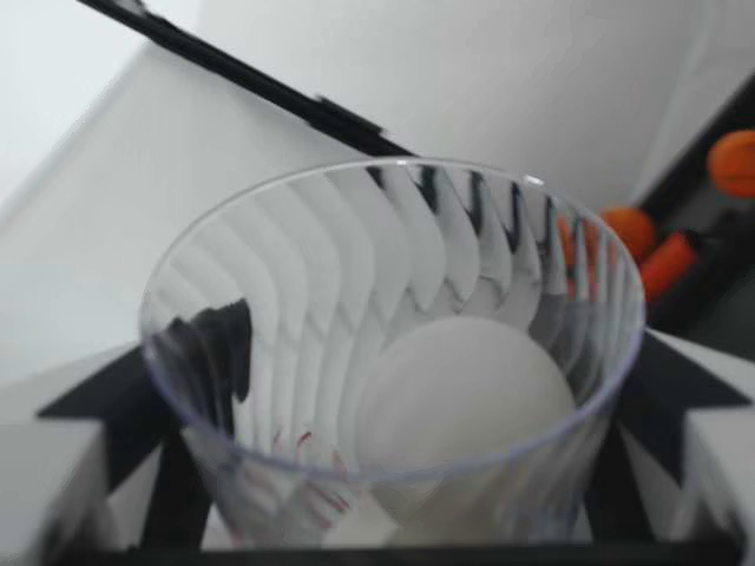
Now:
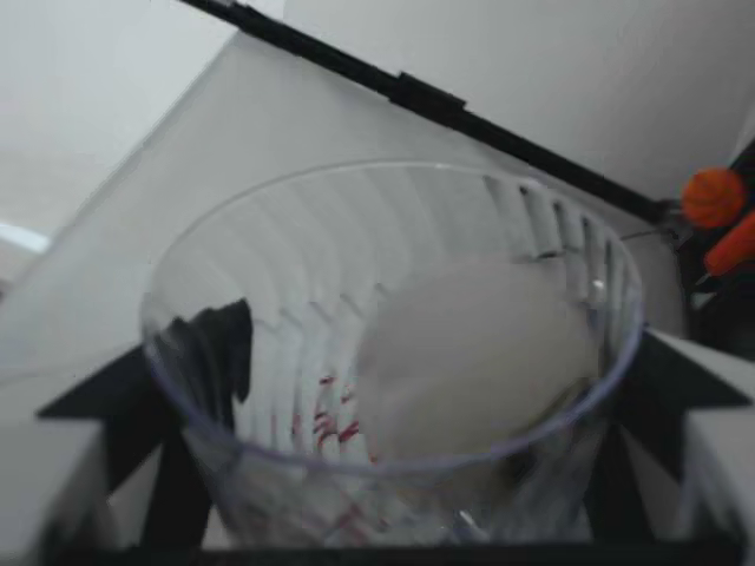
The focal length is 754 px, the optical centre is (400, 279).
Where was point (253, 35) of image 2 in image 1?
[164, 48]
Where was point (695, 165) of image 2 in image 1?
[600, 200]
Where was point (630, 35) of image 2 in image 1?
[544, 73]
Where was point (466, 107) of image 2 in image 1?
[382, 135]
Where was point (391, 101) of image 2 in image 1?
[309, 125]
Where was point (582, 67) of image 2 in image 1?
[497, 101]
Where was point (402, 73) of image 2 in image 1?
[319, 96]
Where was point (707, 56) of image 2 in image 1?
[614, 96]
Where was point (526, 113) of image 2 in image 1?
[442, 143]
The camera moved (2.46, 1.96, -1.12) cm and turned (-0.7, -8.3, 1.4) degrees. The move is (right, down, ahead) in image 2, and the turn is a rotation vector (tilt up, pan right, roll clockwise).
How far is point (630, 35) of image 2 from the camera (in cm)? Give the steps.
Match in image 1: (544, 73)
Lens distortion: small
Without the rotation = (544, 73) rotated by (0.7, 8.3, -1.4) degrees = (656, 50)
Disparity in x = 656 - 630 = 26 px
Pixels from centre = 656 - 400 = 256 px
Depth = (focal length * move right - pixels from centre * move ahead) / disparity = (754 * 2.46 - 256 * (-1.12)) / 26 = (1854.84 - (-286.72)) / 26 = 2141.56 / 26 = 82.4 cm
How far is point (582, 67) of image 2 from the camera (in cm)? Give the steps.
Match in image 1: (497, 101)
Lens distortion: small
Without the rotation = (497, 101) rotated by (0.7, 8.3, -1.4) degrees = (607, 82)
Disparity in x = 607 - 582 = 25 px
Pixels from centre = 607 - 400 = 207 px
Depth = (focal length * move right - pixels from centre * move ahead) / disparity = (754 * 2.46 - 207 * (-1.12)) / 25 = (1854.84 - (-231.84)) / 25 = 2086.68 / 25 = 83.5 cm
